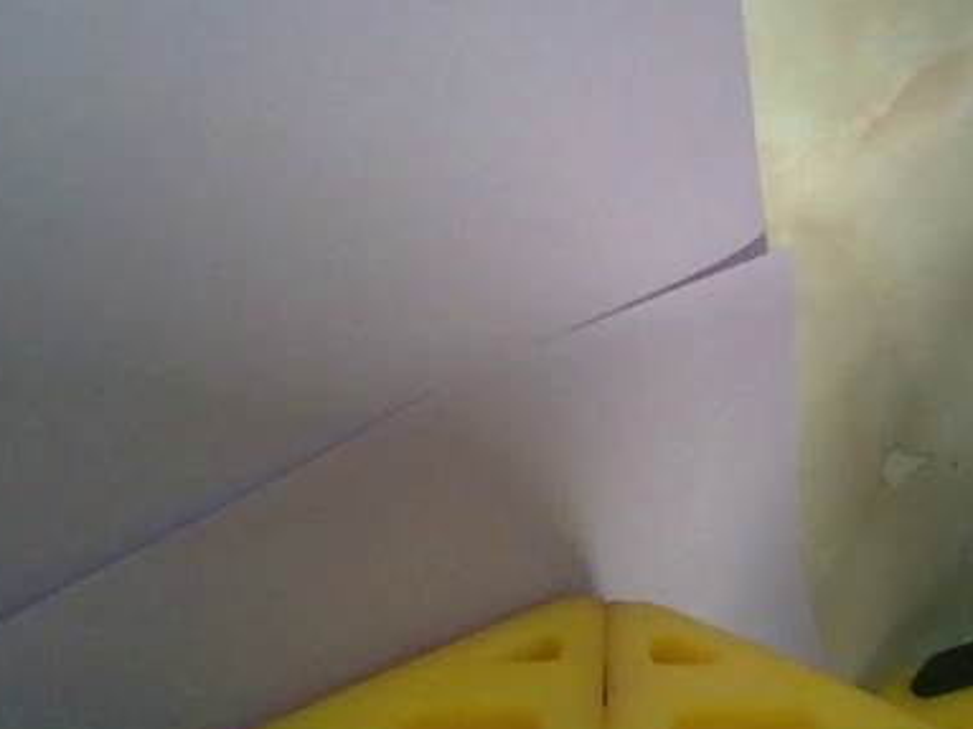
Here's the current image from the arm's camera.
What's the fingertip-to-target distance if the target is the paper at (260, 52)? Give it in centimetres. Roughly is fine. About 6 cm
